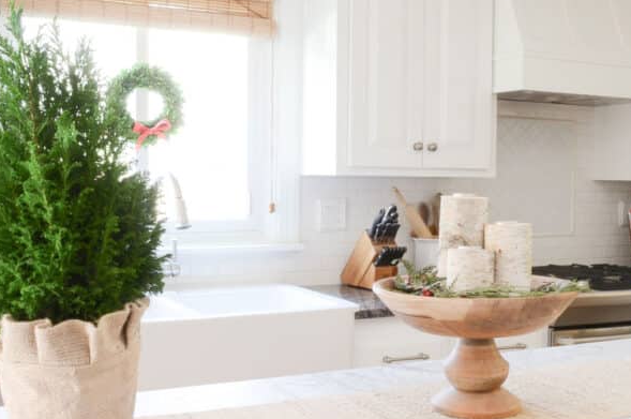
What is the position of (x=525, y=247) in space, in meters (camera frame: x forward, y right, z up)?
(1.22, 0.32, -0.06)

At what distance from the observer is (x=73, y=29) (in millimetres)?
3012

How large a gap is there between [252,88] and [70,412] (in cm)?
249

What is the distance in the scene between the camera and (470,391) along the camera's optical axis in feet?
4.01

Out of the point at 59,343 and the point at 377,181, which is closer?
the point at 59,343

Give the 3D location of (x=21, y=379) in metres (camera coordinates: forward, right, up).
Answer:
(0.93, -0.33, -0.19)

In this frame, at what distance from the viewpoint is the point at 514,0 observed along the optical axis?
10.6 ft

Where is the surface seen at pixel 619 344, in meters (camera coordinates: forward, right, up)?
(1.78, 0.69, -0.30)

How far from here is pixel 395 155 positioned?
10.2ft

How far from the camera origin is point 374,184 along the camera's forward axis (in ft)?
11.4

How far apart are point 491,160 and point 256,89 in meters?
1.01

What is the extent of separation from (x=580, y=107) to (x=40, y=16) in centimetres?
250

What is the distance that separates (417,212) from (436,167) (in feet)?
1.24

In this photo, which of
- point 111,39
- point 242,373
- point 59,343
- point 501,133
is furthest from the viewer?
point 501,133

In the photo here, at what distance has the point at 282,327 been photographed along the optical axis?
8.55ft

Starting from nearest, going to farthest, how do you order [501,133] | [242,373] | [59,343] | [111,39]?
[59,343] → [242,373] → [111,39] → [501,133]

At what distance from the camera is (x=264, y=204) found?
335cm

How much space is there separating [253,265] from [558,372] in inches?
74.7

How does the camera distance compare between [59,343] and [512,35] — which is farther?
[512,35]

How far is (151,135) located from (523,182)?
6.07 feet

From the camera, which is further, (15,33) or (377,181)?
(377,181)

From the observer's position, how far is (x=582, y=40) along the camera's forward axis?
3.33m

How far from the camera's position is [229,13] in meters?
3.20
